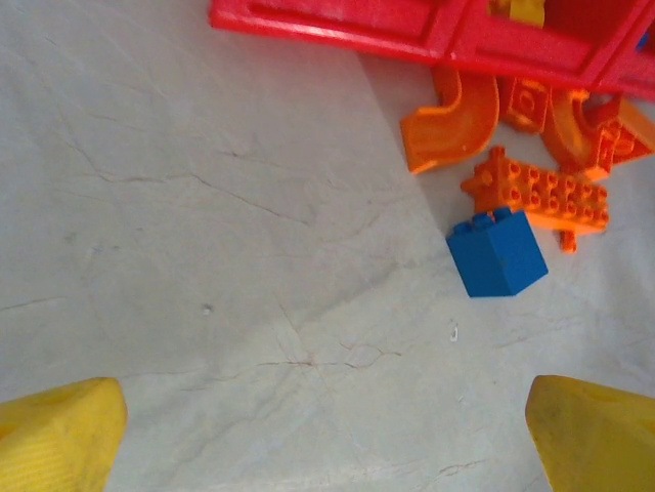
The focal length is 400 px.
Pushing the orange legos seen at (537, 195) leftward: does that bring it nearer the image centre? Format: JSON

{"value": "yes"}

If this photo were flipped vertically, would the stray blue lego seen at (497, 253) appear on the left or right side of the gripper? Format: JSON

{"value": "right"}

